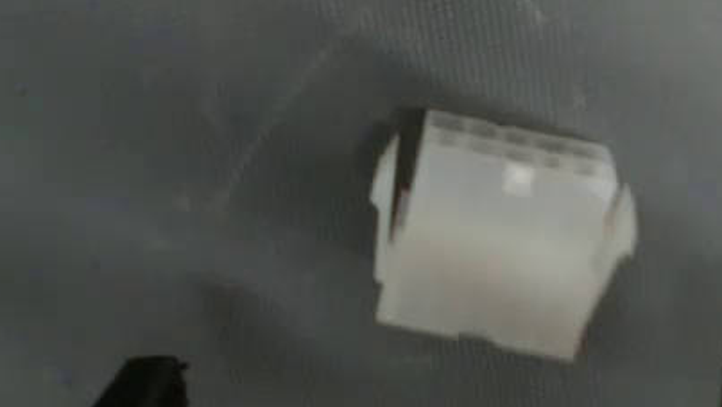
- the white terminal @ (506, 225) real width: 3.0 cm
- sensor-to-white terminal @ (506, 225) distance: 12.7 cm
